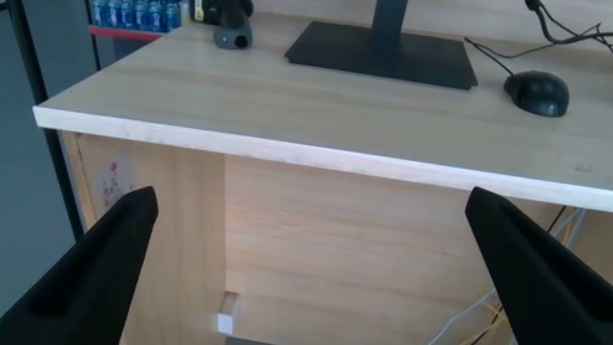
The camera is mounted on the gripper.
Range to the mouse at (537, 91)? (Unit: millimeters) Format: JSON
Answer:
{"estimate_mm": 413}
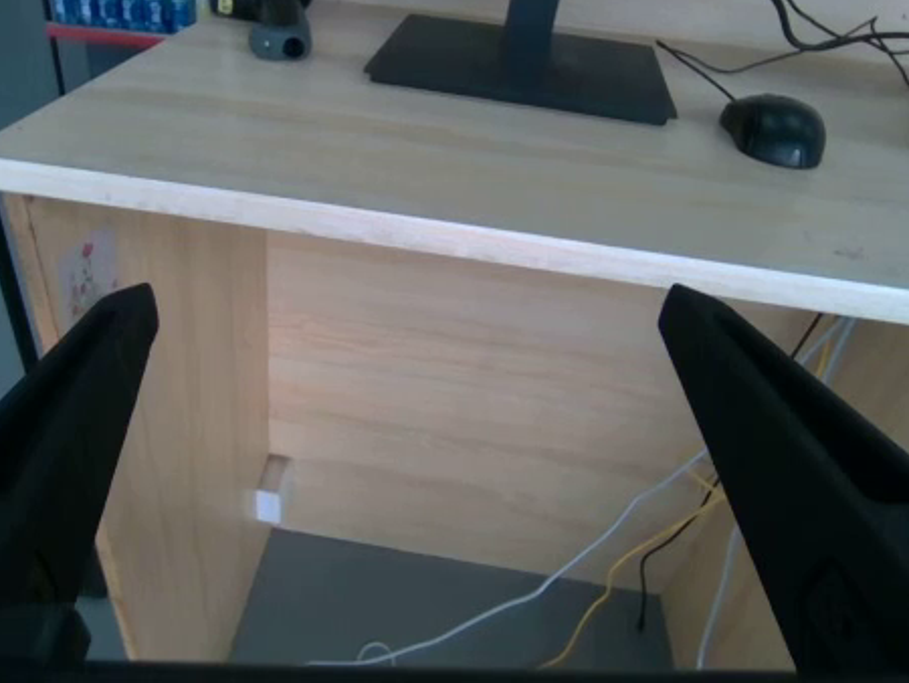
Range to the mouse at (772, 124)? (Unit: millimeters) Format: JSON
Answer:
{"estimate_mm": 416}
